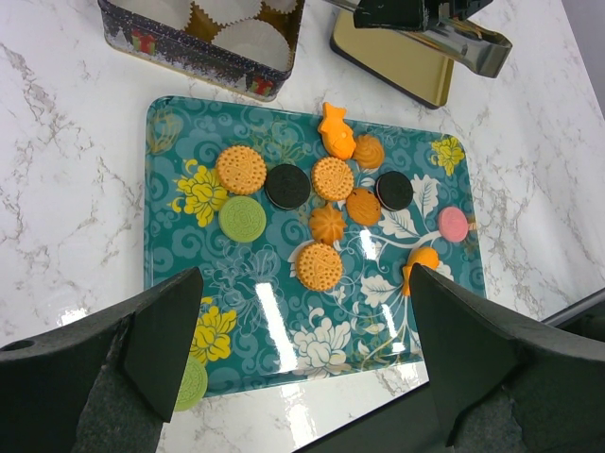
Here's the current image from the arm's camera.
relative depth the spot at pixel (284,189) wrt the spot at pixel (6,237) (centimetres): 8.2
viewer distance to the spot at pixel (129,398) (centimetres): 9.1
range to the spot at pixel (478,226) (centimetres): 48.2
camera depth of the spot at pixel (340,414) (centimetres): 36.1
distance between the spot at pixel (284,189) and the spot at pixel (557,106) (centimetres): 52.9
the spot at pixel (28,332) / the spot at pixel (129,398) distance (centimetres): 25.1
